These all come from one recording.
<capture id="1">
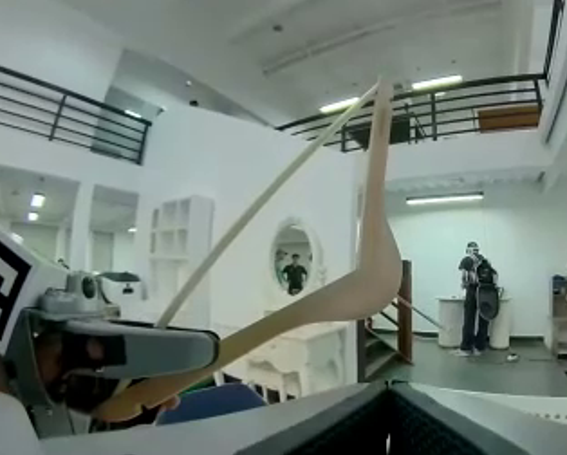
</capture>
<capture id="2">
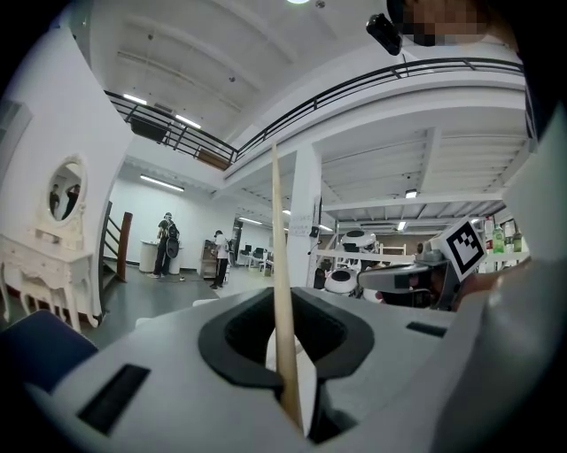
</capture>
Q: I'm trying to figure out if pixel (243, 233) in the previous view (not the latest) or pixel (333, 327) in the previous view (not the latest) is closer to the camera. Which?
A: Comparing pixel (243, 233) in the previous view (not the latest) and pixel (333, 327) in the previous view (not the latest), the smaller distance from the camera belongs to pixel (333, 327) in the previous view (not the latest).
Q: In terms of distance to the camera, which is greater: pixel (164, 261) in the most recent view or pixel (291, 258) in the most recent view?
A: Out of pixel (164, 261) in the most recent view and pixel (291, 258) in the most recent view, the one further from the camera is pixel (164, 261) in the most recent view.
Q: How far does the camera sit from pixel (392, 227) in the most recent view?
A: Pixel (392, 227) in the most recent view appears at a camera distance of 4.42 m.
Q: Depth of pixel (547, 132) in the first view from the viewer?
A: The camera sees pixel (547, 132) in the first view at a depth of 1.89 m.
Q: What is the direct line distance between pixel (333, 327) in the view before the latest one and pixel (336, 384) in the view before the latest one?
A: The Euclidean distance from pixel (333, 327) in the view before the latest one to pixel (336, 384) in the view before the latest one measures 0.43 m.
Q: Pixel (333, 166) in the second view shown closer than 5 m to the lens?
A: Yes.
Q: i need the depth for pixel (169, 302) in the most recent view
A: The distance from the camera to pixel (169, 302) in the most recent view comes out to 1.61 m.
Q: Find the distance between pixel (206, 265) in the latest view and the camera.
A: From the lens, pixel (206, 265) in the latest view is about 3.84 m away.
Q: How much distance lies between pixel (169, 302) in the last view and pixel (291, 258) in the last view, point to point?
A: distance from pixel (169, 302) in the last view to pixel (291, 258) in the last view is roughly 2.21 m
